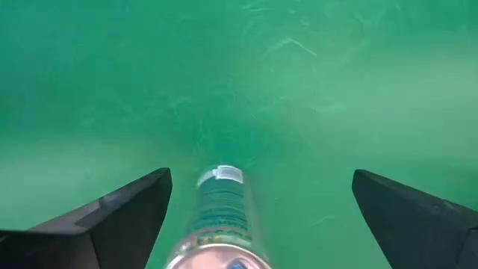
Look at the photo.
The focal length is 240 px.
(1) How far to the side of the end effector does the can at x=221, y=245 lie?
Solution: Around 0.7 inches left.
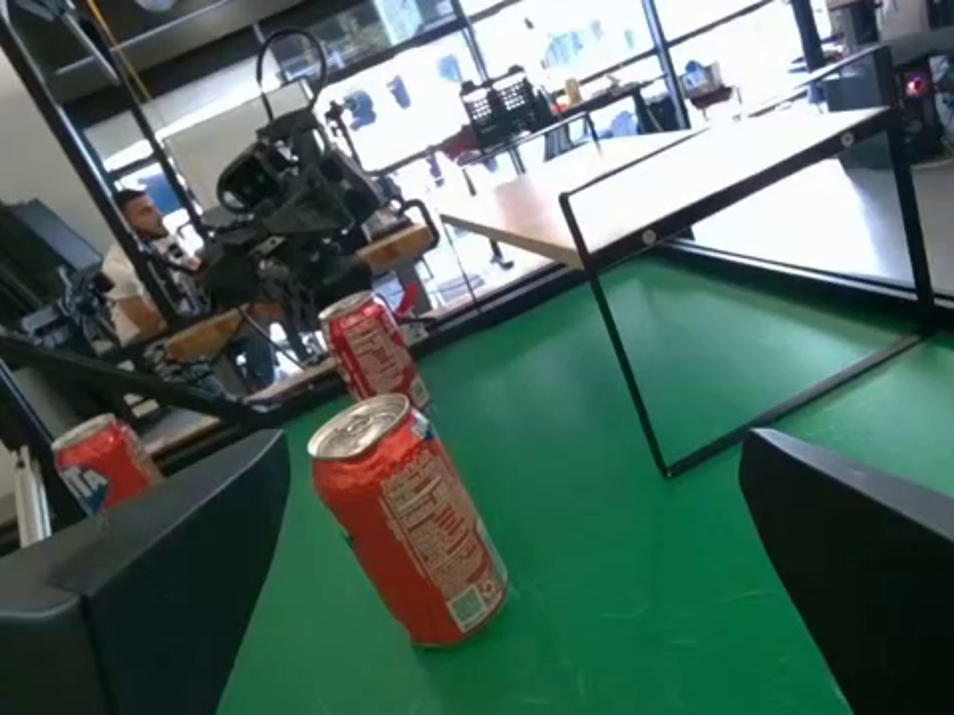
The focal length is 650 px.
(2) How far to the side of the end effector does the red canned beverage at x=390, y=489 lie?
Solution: Around 1.9 inches left.
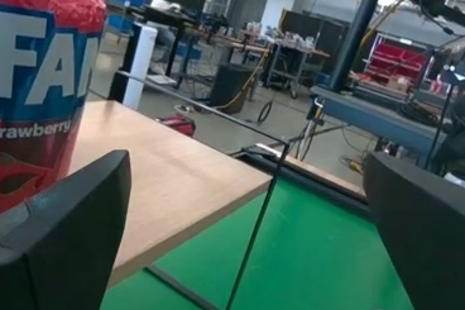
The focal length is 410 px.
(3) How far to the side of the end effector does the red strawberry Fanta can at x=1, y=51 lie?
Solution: Around 3.1 inches left.
